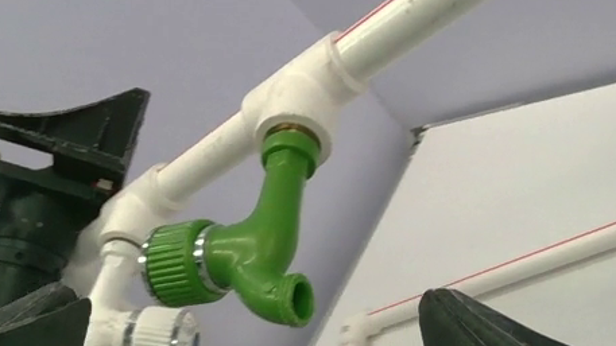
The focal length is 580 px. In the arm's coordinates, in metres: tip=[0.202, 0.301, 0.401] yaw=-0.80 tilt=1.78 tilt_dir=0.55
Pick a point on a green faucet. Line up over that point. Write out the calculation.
Green faucet: at (250, 244)
Spot straight below the gripper: below the picture
Gap right in the picture ≈ -0.028 m
Gap up in the picture ≈ 0.079 m
Picture right, in the arm's axes = (cos(yaw), sin(yaw)) = (cos(-0.80), sin(-0.80)) = (0.697, -0.717)
Picture up, in the arm's axes = (-sin(yaw), cos(yaw)) = (0.717, 0.697)
Move = gap right · picture right + gap up · picture up = -0.028 · (0.697, -0.717) + 0.079 · (0.717, 0.697) = (0.037, 0.075) m
New position = tip + move = (0.202, 0.301) + (0.037, 0.075) = (0.239, 0.376) m
Length of the move = √(0.037² + 0.075²) = 0.084 m
Lined up already (within 0.02 m)? 0.084 ≥ 0.02, so no
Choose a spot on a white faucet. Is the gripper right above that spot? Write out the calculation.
White faucet: at (159, 341)
Spot straight below the gripper: below the picture
Gap right in the picture ≈ -0.123 m
Gap up in the picture ≈ 0.113 m
Picture right, in the arm's axes = (cos(yaw), sin(yaw)) = (cos(-0.80), sin(-0.80)) = (0.697, -0.717)
Picture up, in the arm's axes = (-sin(yaw), cos(yaw)) = (0.717, 0.697)
Move = gap right · picture right + gap up · picture up = -0.123 · (0.697, -0.717) + 0.113 · (0.717, 0.697) = (-0.005, 0.167) m
New position = tip + move = (0.202, 0.301) + (-0.005, 0.167) = (0.197, 0.468) m
Length of the move = √((-0.005)² + 0.167²) = 0.167 m
Lined up (within 0.02 m)? 0.167 ≥ 0.02, so no
